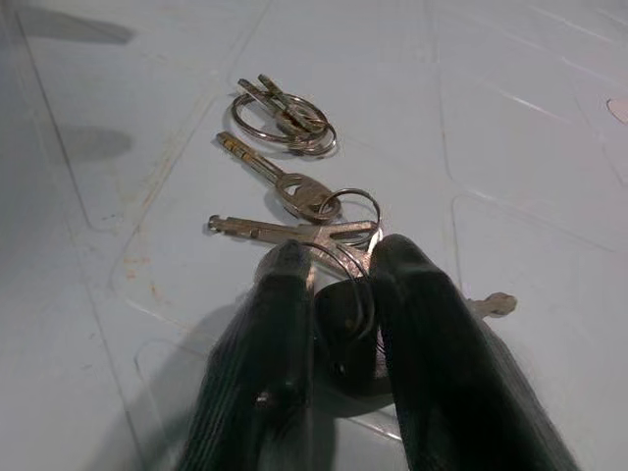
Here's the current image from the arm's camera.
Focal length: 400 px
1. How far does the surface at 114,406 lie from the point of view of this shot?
Approx. 0.085 metres
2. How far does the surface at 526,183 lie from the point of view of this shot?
Approx. 0.188 metres
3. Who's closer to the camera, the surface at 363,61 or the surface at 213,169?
The surface at 213,169
